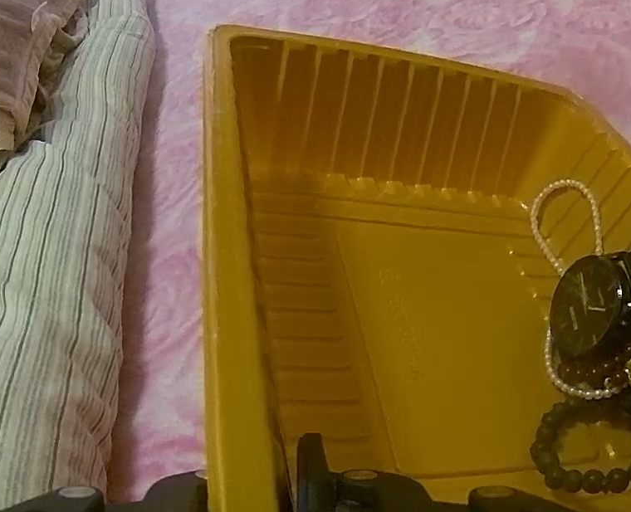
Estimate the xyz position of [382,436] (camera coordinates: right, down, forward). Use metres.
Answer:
(0.022, 0.058, 0.192)

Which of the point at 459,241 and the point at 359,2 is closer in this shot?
the point at 459,241

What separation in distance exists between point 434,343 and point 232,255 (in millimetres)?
110

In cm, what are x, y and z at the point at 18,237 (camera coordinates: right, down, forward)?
(-19.0, -1.4, 36.5)

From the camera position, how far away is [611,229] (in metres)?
0.265

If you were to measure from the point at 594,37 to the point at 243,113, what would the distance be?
0.297m

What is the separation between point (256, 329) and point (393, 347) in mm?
102

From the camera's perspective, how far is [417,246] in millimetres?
274

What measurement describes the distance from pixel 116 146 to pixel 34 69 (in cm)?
16.7

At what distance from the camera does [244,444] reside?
0.108 m

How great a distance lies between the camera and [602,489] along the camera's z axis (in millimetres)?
182

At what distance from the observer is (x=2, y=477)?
228 millimetres

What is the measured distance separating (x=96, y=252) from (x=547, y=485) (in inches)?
11.78

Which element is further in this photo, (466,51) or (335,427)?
(466,51)

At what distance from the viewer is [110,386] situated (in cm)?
32.4

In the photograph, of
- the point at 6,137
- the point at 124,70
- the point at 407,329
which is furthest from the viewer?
the point at 124,70

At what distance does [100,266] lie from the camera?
1.220ft

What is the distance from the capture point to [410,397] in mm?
207

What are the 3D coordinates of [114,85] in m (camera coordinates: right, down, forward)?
(-0.193, -0.167, 0.563)

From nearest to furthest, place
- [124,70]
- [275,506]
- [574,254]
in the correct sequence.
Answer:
[275,506] → [574,254] → [124,70]

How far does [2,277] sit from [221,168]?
0.229m

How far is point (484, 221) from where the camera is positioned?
30.1cm

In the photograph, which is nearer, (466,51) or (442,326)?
(442,326)
